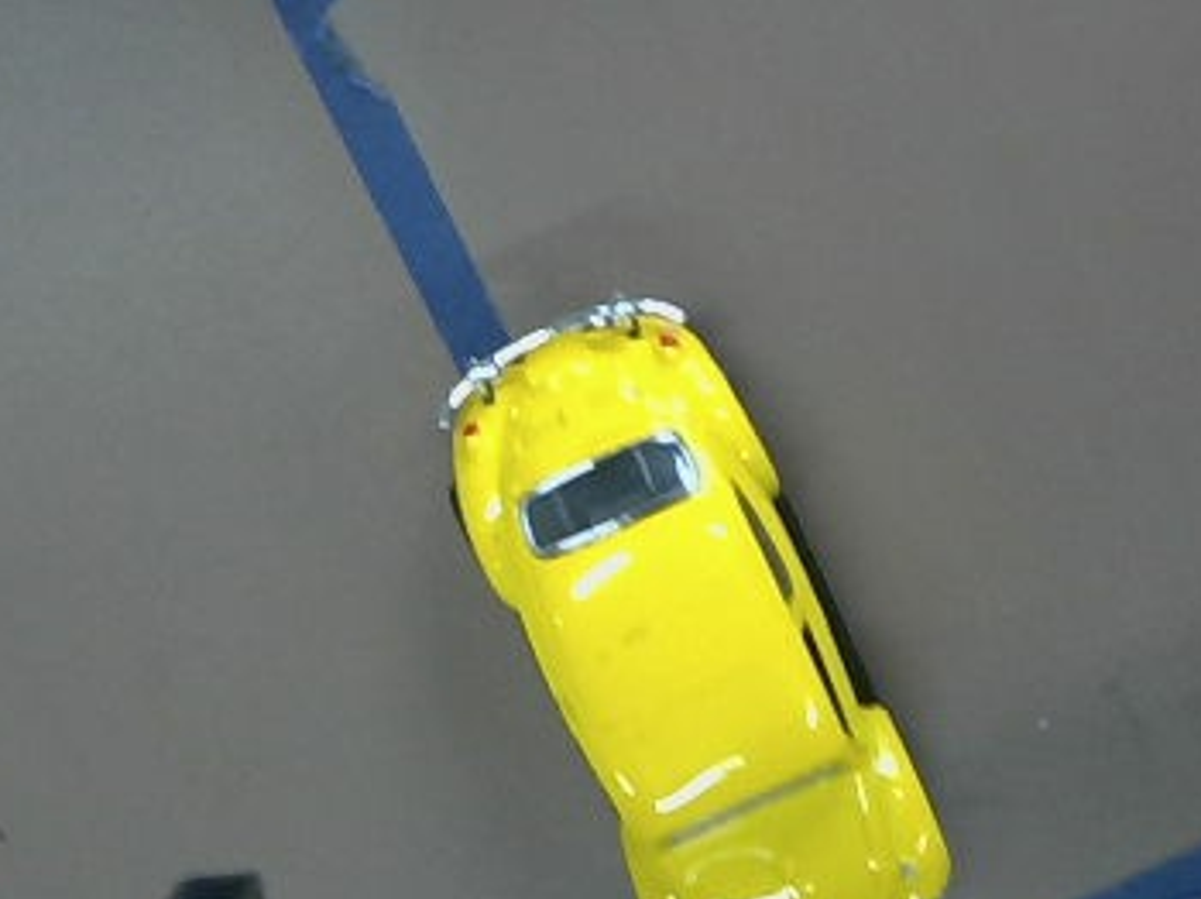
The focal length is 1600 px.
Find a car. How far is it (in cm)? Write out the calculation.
Location: (629, 523)
Endpoints: (561, 710), (822, 587)
Size in the image = √((822 - 561)² + (710 - 587)²) = 289 px
Real size ≈ 4.4 cm
Distance = focal length · real size / size in the image = 1600 · 4.4 / 289 = 24.4 cm
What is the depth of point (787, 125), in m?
0.254
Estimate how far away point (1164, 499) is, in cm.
26.0
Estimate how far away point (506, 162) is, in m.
0.255
